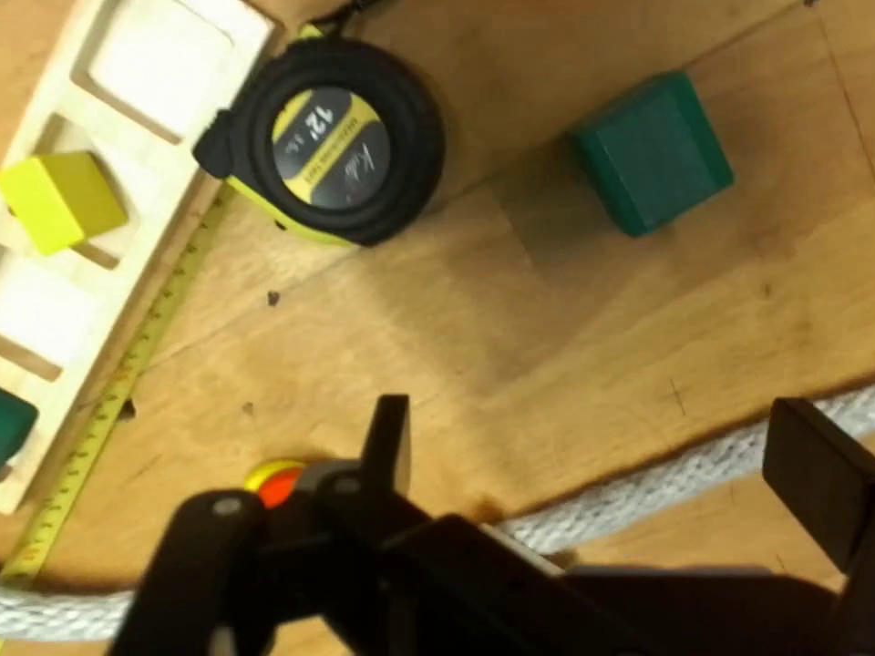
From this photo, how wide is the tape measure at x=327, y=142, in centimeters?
Around 6.5 centimetres.
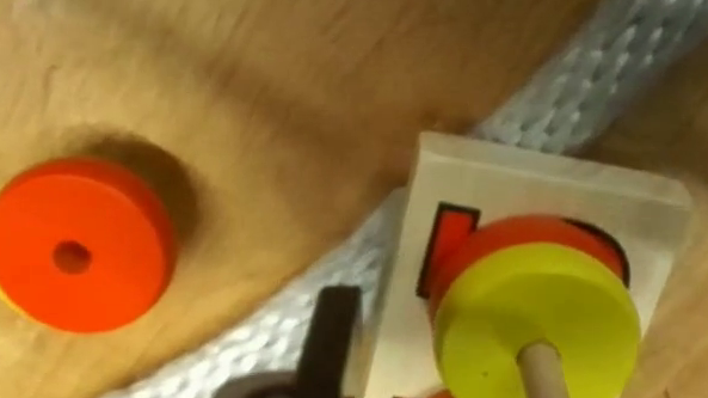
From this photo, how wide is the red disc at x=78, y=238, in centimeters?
Around 3.6 centimetres.
